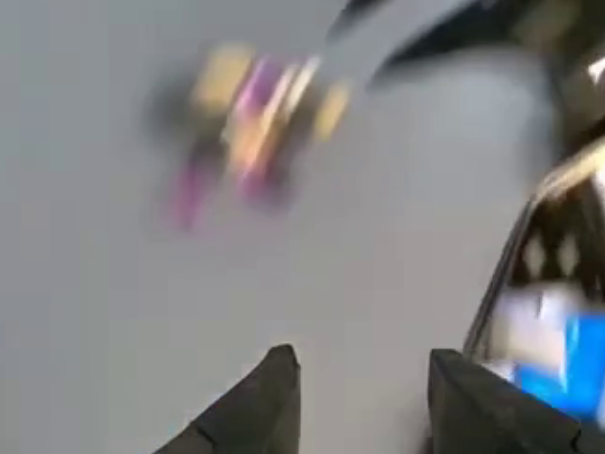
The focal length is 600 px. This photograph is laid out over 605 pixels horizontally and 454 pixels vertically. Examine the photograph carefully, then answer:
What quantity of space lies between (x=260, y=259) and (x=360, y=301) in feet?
0.32

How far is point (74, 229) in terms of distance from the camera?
0.817ft

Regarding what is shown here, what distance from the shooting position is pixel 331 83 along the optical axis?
39.7 centimetres

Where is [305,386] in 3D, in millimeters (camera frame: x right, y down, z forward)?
(2, 94, 347)

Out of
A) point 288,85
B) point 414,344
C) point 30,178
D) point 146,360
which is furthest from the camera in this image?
point 414,344

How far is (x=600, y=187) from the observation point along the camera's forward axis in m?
0.79

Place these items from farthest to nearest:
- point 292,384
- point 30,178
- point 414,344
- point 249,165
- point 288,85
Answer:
point 414,344 → point 288,85 → point 249,165 → point 30,178 → point 292,384

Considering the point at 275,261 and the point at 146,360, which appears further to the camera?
the point at 275,261

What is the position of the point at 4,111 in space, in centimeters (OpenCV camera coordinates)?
(-11.6, -4.5, 23.3)

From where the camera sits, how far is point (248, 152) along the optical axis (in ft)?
1.09

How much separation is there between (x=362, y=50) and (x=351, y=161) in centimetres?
8.3

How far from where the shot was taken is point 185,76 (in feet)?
1.00

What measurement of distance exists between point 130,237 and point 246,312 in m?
0.08

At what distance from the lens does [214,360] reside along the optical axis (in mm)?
298

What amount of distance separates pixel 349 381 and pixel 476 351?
0.18 m

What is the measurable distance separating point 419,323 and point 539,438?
391 millimetres

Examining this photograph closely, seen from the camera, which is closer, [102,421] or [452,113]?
[102,421]

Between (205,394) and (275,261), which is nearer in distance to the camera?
(205,394)

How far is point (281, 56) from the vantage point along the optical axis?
363 millimetres

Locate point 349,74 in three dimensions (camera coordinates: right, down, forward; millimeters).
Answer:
(32, -102, 415)

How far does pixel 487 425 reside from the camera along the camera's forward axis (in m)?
0.07

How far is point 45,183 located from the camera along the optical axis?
0.793 ft

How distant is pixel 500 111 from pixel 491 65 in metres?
0.05
